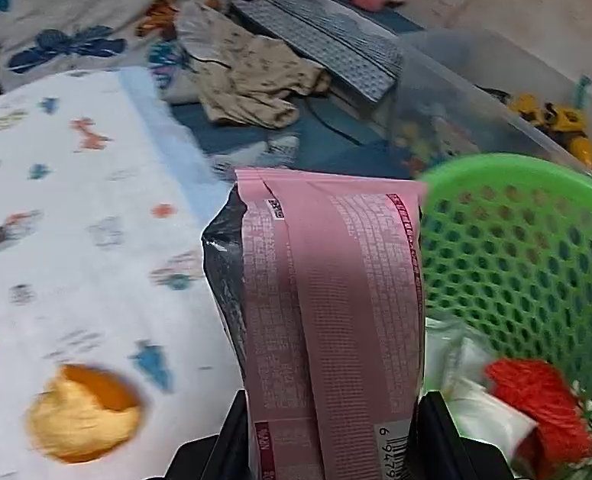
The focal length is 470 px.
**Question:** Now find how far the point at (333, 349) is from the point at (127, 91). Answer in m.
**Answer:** 0.383 meters

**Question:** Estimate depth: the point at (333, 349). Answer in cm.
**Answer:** 9.5 centimeters

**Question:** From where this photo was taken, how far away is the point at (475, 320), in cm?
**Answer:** 45.0 centimeters

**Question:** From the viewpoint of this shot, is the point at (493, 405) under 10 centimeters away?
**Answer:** no

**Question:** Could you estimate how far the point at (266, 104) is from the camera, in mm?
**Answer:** 934 millimeters

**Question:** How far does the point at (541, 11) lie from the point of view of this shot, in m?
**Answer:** 0.771 meters

